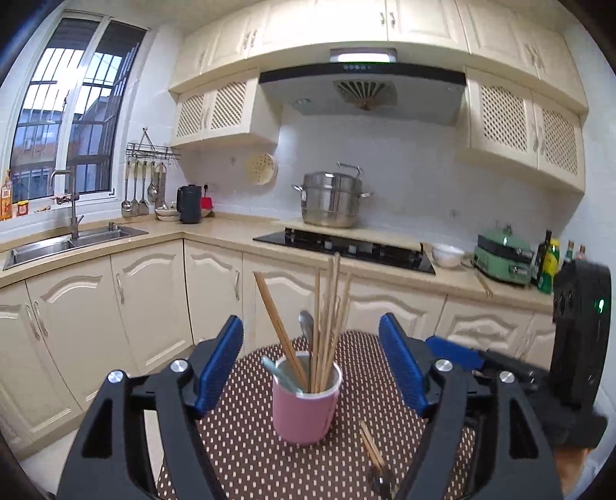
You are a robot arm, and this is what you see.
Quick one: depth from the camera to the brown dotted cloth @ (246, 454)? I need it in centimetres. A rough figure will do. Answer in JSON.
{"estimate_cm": 22}
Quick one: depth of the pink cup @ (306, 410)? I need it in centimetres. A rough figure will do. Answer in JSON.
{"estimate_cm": 22}
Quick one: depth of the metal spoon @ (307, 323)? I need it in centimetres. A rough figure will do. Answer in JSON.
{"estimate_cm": 30}
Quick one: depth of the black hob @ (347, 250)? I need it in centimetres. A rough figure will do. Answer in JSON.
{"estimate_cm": 94}
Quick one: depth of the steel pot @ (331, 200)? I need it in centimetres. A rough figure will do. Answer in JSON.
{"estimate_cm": 101}
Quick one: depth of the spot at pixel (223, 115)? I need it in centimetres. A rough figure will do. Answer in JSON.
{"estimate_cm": 118}
